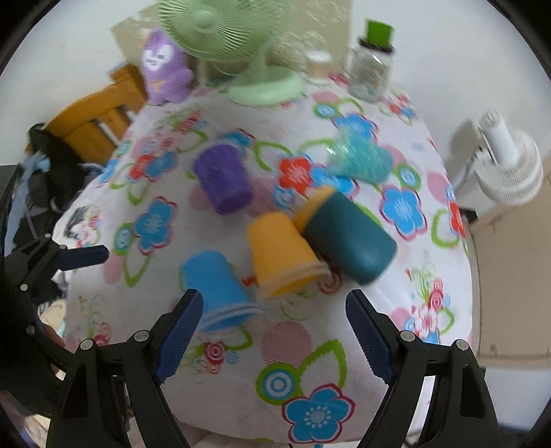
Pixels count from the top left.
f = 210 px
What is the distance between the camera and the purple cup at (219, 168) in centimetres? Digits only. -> 24.0
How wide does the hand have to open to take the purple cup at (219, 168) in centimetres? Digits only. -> 5.8
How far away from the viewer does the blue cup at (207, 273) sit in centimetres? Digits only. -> 20.1
